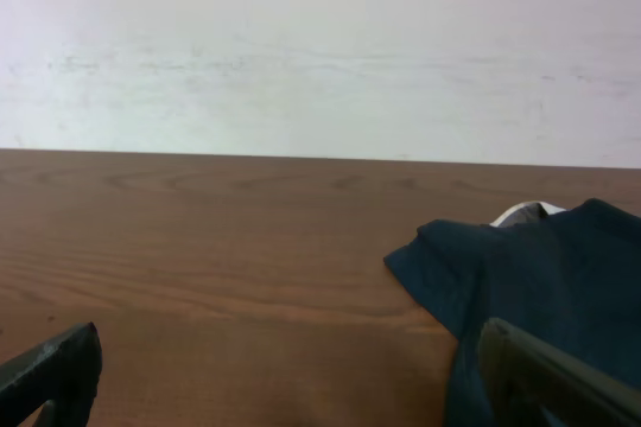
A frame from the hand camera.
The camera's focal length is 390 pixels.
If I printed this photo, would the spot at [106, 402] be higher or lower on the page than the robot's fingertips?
lower
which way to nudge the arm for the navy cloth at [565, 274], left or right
right
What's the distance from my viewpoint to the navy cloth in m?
approximately 0.319 meters
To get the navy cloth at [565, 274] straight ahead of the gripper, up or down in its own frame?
down
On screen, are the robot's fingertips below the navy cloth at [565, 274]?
yes
